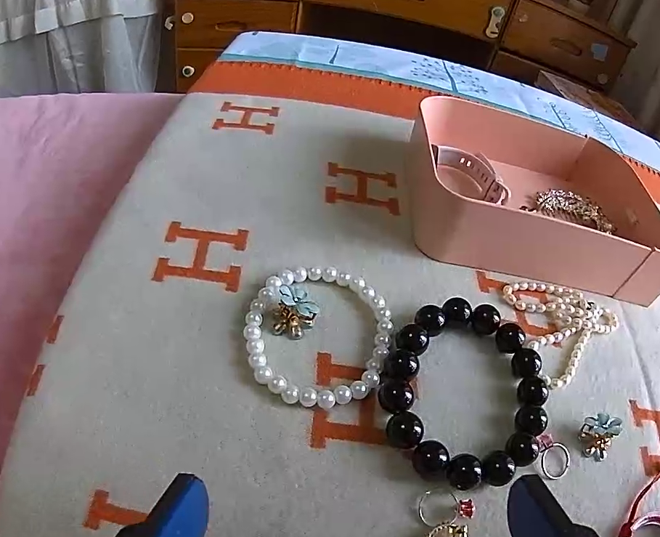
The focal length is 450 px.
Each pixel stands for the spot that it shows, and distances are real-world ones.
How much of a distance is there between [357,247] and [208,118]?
0.172 m

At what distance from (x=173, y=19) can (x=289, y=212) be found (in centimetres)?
111.2

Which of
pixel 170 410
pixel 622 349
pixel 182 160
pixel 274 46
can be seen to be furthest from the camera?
pixel 274 46

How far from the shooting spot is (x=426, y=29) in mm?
1078

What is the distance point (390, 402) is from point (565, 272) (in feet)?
0.476

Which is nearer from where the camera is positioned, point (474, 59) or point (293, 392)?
point (293, 392)

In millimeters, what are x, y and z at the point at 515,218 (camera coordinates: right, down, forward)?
(95, -29, 218)

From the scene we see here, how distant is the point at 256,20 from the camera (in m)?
1.039

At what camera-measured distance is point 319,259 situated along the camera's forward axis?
0.237m

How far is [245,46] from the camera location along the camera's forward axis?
0.445 metres

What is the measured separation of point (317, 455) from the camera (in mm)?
166

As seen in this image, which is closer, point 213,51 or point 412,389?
point 412,389

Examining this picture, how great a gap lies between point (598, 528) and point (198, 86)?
0.423 m

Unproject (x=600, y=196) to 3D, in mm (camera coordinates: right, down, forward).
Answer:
(214, -69, 312)

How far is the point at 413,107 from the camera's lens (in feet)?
1.234

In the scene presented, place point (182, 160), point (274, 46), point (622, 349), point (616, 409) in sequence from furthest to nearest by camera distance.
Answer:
point (274, 46)
point (182, 160)
point (622, 349)
point (616, 409)

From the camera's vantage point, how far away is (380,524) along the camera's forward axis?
14.9 centimetres

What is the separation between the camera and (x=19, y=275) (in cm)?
36.8

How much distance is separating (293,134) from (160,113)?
343 millimetres

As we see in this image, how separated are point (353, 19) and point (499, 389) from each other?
1141mm

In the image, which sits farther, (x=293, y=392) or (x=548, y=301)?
(x=548, y=301)

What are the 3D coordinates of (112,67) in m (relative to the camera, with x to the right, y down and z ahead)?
(-0.589, -0.585, 1.045)

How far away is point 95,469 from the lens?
14.9 centimetres
